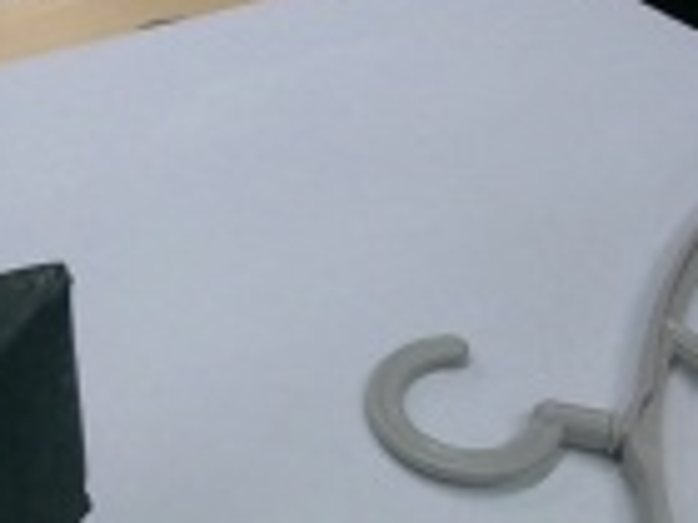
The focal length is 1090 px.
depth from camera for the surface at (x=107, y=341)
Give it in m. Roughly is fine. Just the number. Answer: 0.36
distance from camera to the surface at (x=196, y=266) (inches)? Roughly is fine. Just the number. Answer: 16
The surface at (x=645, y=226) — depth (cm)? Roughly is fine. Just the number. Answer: 46
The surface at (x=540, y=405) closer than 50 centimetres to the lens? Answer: yes
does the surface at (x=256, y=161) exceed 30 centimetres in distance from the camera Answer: yes
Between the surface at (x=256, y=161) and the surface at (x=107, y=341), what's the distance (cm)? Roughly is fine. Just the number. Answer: 12
